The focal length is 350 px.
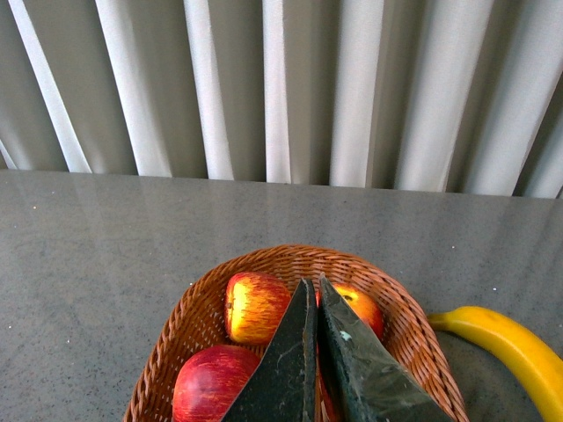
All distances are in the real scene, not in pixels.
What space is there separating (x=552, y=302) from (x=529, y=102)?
1.048 feet

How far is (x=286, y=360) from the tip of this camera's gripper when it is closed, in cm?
3.6

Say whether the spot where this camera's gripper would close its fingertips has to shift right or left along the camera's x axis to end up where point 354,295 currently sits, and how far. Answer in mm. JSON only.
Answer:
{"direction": "right", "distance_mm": 58}

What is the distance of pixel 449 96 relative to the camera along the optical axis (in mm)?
560

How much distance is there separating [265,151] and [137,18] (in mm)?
310

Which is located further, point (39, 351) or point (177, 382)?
point (39, 351)

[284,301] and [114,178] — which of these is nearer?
[284,301]

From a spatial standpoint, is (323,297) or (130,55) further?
(130,55)

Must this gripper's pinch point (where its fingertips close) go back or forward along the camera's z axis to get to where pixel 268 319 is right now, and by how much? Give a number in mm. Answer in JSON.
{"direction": "forward", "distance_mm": 212}

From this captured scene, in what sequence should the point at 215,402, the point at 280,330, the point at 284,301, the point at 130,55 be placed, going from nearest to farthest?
the point at 280,330
the point at 215,402
the point at 284,301
the point at 130,55

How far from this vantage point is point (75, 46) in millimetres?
597

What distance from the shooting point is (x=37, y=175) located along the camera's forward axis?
0.743 meters

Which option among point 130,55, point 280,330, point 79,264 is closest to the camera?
point 280,330

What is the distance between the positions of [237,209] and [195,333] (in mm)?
309

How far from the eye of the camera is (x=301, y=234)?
0.548 m

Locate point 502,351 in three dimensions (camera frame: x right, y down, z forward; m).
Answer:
(0.217, 0.132, 0.340)

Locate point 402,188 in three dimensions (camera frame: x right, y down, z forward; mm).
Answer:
(240, -54, 691)

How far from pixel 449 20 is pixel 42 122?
2.535 feet

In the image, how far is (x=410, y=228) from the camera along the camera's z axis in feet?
1.850

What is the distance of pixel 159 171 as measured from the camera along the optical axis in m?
0.717

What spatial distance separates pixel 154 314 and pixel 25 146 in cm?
56.5

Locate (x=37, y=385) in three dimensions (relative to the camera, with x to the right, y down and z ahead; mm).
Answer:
(-235, 164, 335)

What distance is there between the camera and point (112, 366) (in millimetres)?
352

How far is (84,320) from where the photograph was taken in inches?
15.91

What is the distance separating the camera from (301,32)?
0.537 m

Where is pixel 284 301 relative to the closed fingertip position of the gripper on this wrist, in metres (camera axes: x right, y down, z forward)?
(-0.005, 0.057, 0.224)

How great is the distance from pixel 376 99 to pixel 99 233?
1.642 feet
